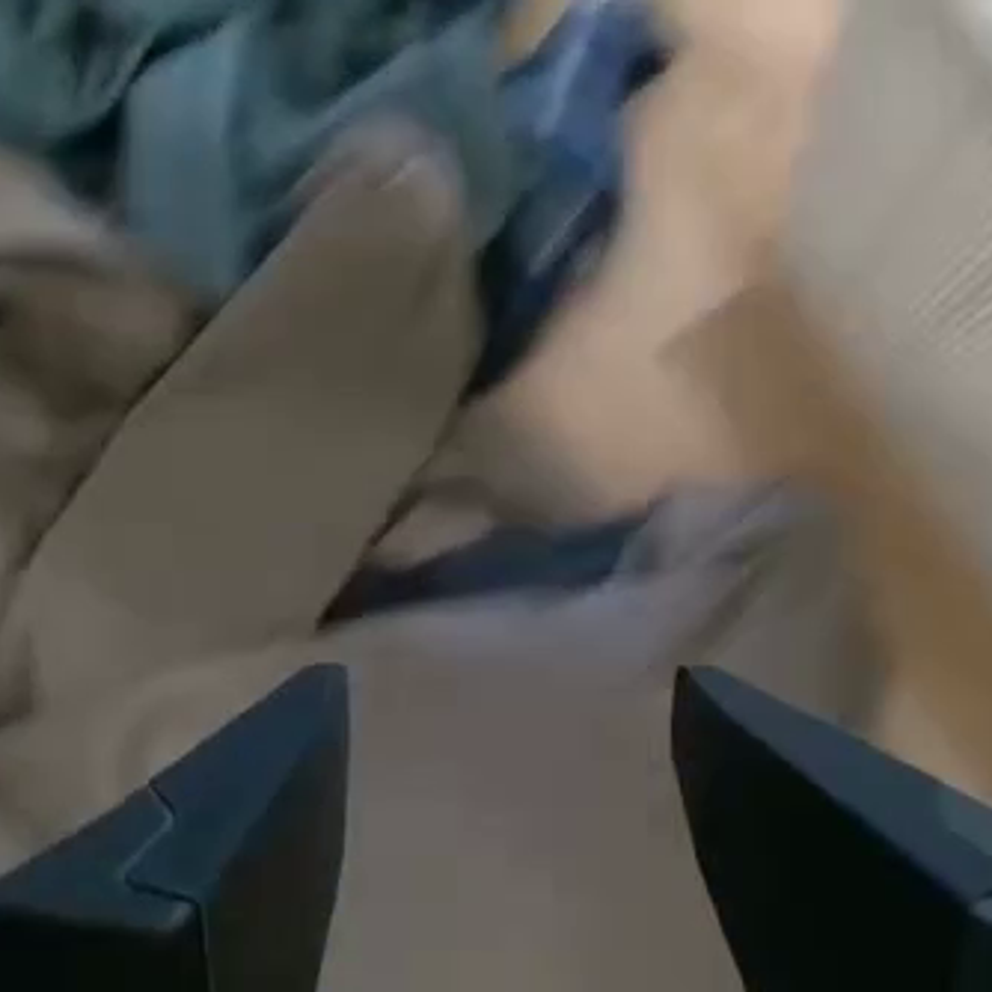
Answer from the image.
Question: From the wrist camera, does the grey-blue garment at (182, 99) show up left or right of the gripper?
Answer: Left

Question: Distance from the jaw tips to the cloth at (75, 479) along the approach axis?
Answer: 23.9 centimeters

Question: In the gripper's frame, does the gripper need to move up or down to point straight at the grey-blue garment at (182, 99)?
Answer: Up

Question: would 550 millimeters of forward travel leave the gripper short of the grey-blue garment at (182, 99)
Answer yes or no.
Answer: No

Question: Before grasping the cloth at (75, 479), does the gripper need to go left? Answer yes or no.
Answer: Yes

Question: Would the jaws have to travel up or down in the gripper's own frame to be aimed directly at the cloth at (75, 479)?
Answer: Down

